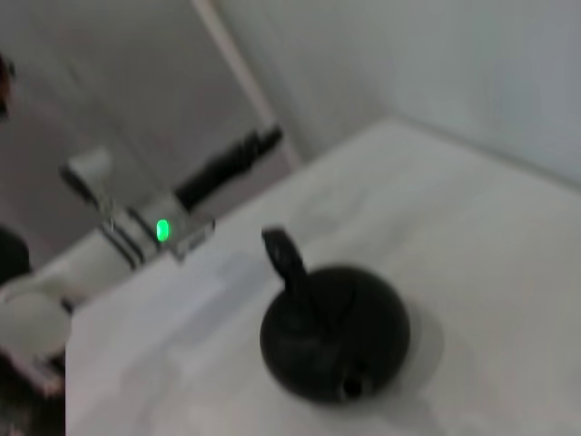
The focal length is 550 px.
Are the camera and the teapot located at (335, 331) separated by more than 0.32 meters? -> Yes.
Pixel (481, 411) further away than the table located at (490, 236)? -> No.
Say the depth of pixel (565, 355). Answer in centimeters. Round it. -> About 40 centimeters.
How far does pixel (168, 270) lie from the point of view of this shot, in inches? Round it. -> About 31 inches.
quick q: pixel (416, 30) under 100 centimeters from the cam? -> Yes.
